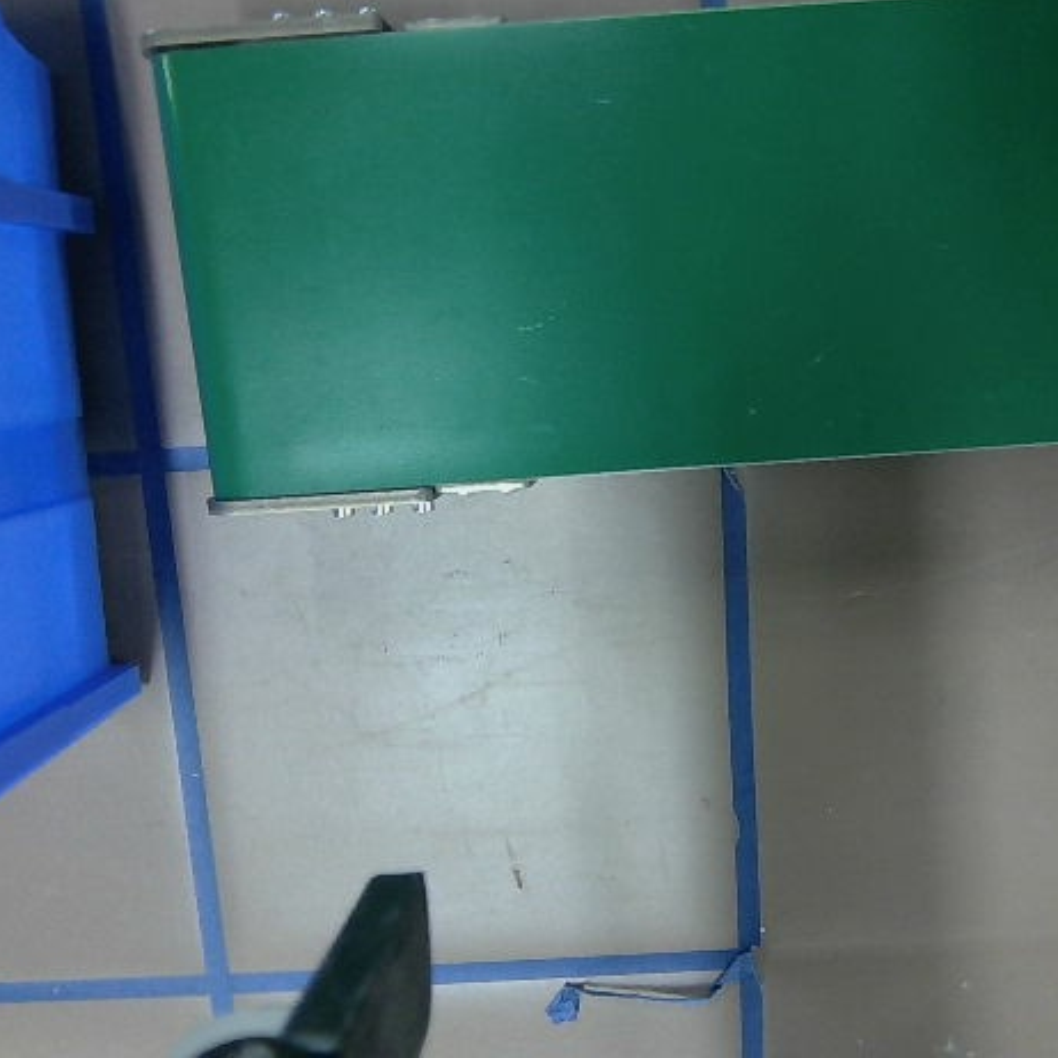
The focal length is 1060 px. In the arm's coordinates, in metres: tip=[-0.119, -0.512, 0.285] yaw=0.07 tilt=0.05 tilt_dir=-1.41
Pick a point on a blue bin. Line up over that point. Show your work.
Blue bin: pixel (28, 681)
Going straight down, the gripper lands at: (705, 541)
Gap right in the image ≈ -0.247 m
Gap up in the image ≈ -0.037 m
Image right, in the arm's axes = (cos(yaw), sin(yaw)) = (cos(0.07), sin(0.07)) = (0.998, 0.070)
Image up, in the arm's axes = (-sin(yaw), cos(yaw)) = (-0.070, 0.998)
Move = gap right · image right + gap up · image up = -0.247 · (0.998, 0.070) + (-0.037) · (-0.070, 0.998) = (-0.244, -0.054) m
Target = tip + move = (-0.119, -0.512) + (-0.244, -0.054) = (-0.363, -0.566) m
Distance to move = √((-0.244)² + (-0.054)²) = 0.250 m
Lined up already (within 0.02 m)? 0.250 ≥ 0.02, so no
